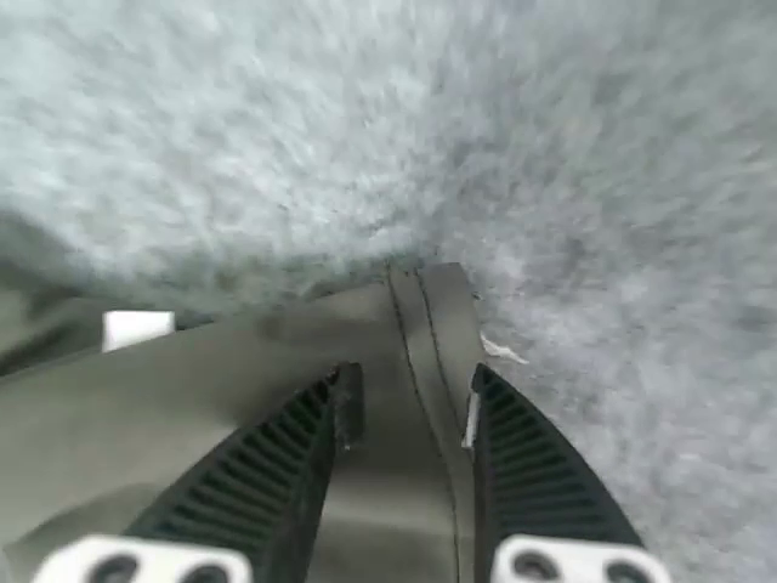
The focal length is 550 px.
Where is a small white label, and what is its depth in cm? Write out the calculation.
Position in the image: (136, 328)
Edges: (103, 331), (174, 331)
Size in pixels = 174 - 103 = 71 px
True size ≈ 1.8 cm
Depth = focal length × true size / size in pixels = 550 × 1.8 / 71 = 13.9 cm
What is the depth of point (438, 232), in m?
0.134
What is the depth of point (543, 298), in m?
0.141
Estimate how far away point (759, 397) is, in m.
0.153
